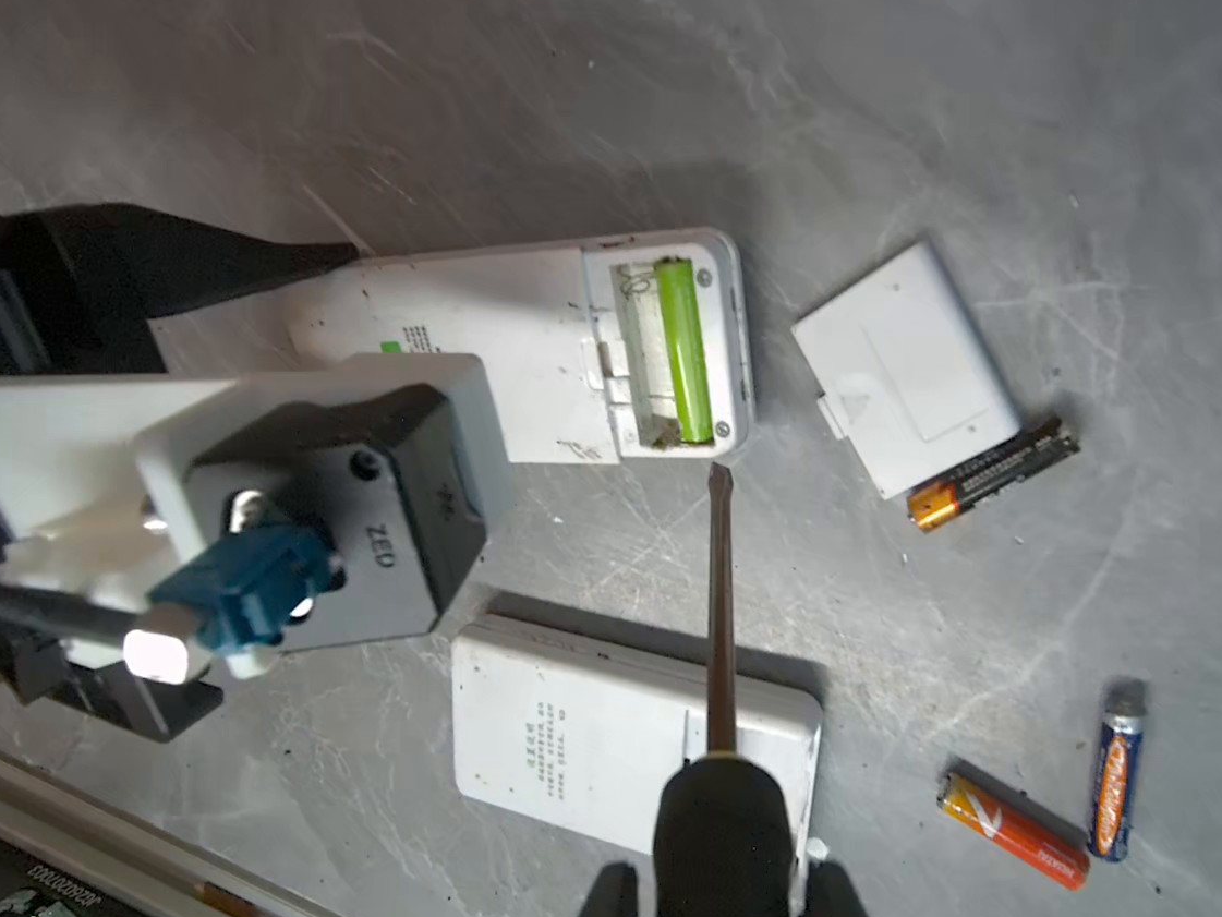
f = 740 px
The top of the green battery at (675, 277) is 2 cm above the work surface.
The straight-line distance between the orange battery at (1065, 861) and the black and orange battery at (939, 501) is 10 cm.
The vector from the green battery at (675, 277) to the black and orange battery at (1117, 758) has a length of 16 cm.
